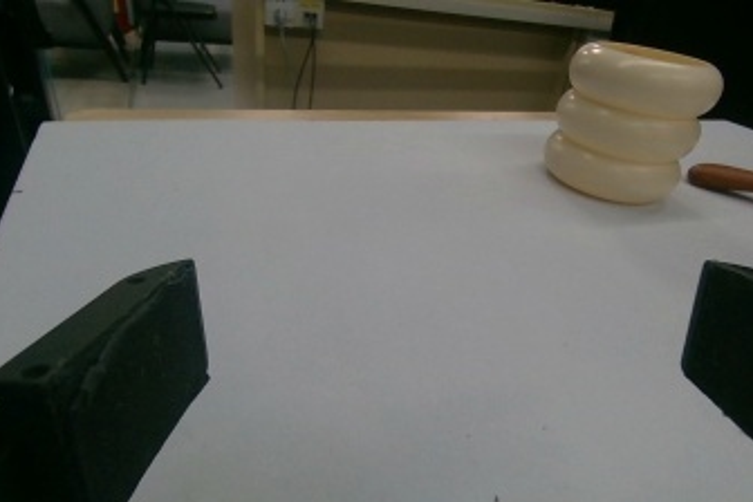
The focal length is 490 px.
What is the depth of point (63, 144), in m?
0.33
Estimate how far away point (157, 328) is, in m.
0.07
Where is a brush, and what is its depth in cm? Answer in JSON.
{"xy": [711, 175], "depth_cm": 41.3}
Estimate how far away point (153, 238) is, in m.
0.24
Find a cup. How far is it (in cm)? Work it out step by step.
Pixel: (637, 99)
Edge pixels: (558, 101), (695, 142)
Apparent size = sqrt((695 - 558)^2 + (142 - 101)^2) = 143 px
Real size ≈ 10.0 cm
Distance from the camera = focal length * real size / apparent size = 490 * 10.0 / 143 = 34.3 cm
